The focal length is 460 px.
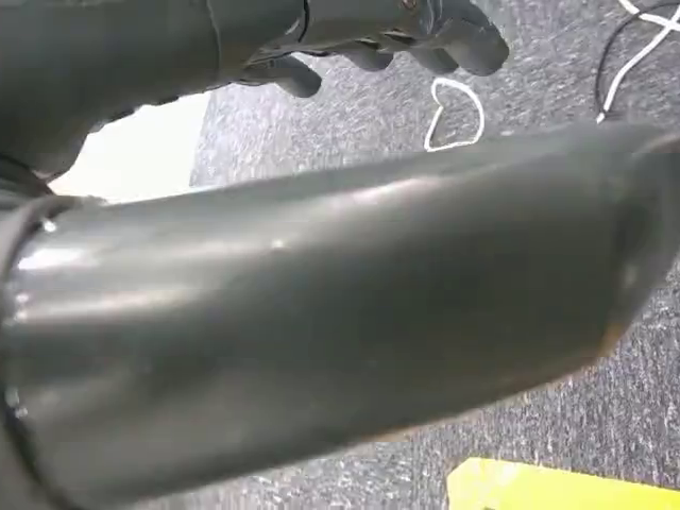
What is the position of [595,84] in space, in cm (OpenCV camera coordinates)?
(34.6, -23.2, 59.3)

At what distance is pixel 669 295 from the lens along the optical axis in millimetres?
455

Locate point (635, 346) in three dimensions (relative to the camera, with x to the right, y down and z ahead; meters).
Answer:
(0.319, 0.099, 0.464)

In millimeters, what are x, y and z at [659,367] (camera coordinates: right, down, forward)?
(331, 116, 442)

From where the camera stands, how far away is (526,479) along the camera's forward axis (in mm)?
498

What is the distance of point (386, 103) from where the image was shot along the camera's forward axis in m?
0.925

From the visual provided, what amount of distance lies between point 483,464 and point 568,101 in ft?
1.632

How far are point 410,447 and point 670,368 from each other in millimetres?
345

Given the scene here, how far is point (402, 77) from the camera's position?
917 mm

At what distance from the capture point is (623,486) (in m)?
0.434

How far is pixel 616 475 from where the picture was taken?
0.441 m

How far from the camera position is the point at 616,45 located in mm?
590

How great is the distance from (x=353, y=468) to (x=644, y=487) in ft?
1.295

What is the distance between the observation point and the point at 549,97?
63.6 cm

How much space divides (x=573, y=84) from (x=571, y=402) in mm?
431

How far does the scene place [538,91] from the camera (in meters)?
0.652
